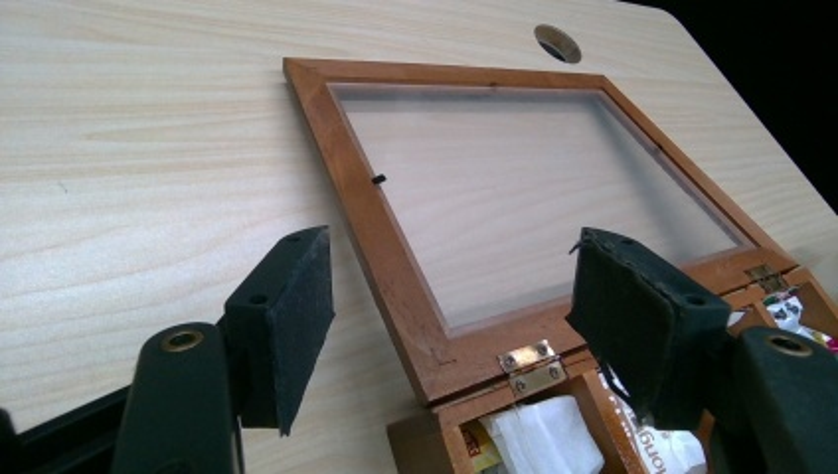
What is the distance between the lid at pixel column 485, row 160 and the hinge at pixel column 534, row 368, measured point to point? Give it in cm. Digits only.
15.2
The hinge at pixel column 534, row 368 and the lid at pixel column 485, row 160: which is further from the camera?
lid
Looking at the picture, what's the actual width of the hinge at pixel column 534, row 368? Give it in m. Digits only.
0.016
